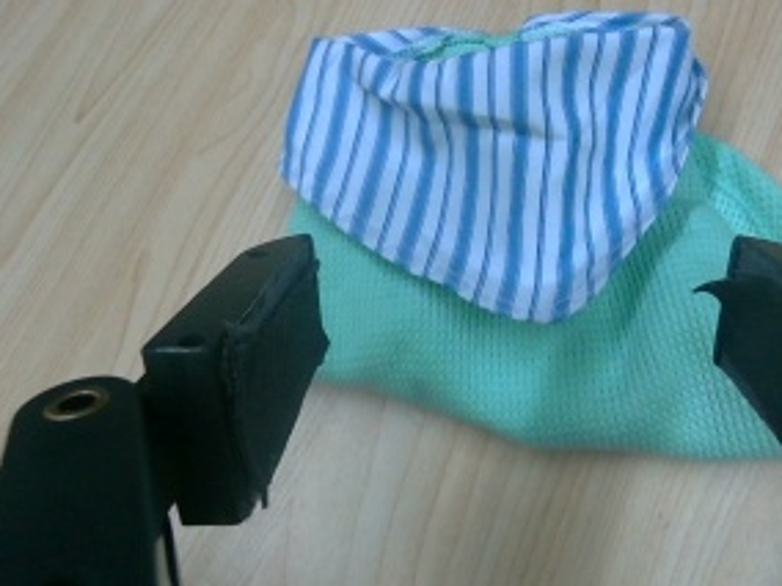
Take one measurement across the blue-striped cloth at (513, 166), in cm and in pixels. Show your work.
Physical span: about 12.5 cm
Edges: (282, 166), (684, 166)
Apparent span = 684 - 282 = 402 px
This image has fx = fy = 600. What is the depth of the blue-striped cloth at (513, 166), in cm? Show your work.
Distance = focal length * physical span / apparent span = 600 * 12.5 / 402 = 18.7 cm
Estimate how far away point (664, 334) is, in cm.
16.8
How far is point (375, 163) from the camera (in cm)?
18.8
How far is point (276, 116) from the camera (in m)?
0.231
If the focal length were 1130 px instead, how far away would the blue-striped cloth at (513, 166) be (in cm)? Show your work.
Distance = focal length * physical span / apparent span = 1130 * 12.5 / 402 = 35.1 cm
